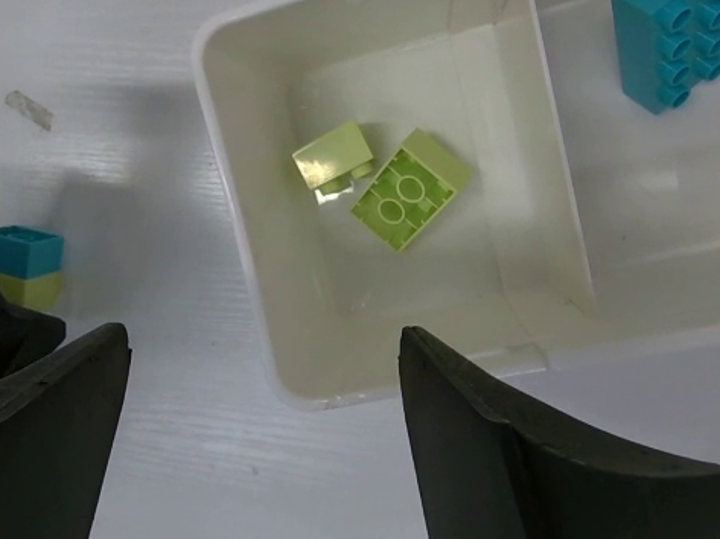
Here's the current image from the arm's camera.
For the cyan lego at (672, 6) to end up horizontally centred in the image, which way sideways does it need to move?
left
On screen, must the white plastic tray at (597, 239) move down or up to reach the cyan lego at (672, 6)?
up
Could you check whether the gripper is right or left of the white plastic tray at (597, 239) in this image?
left
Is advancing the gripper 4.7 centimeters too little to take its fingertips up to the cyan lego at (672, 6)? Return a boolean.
true
